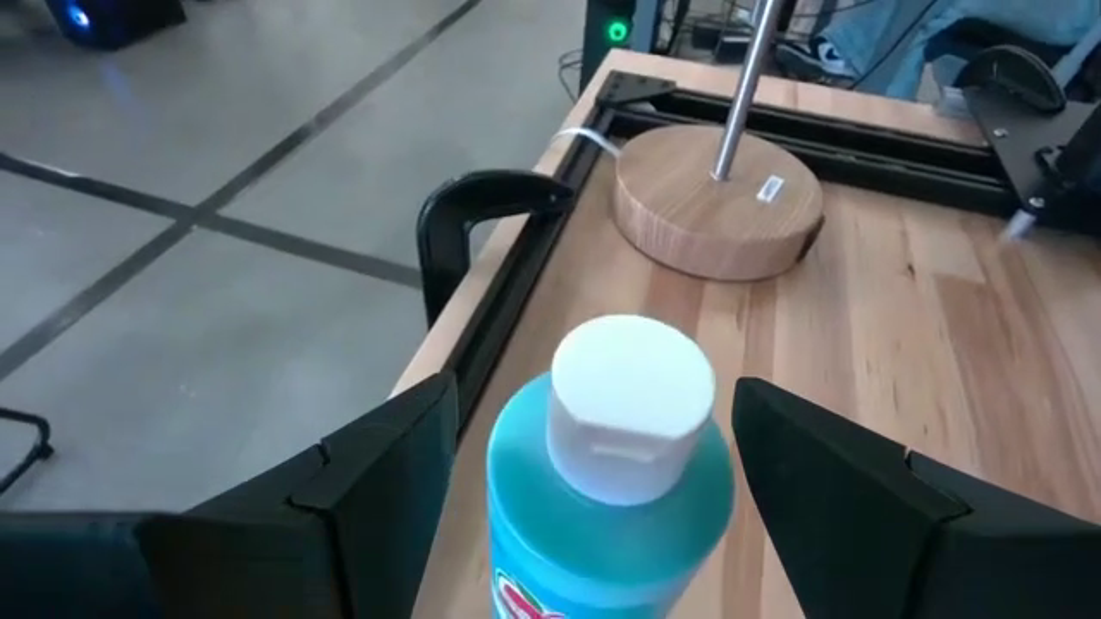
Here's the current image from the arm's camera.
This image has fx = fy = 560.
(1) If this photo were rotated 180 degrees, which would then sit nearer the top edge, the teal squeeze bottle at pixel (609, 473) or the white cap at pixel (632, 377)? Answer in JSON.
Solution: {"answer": "the teal squeeze bottle"}
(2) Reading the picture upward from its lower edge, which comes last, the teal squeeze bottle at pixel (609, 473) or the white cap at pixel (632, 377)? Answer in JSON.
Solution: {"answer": "the white cap"}
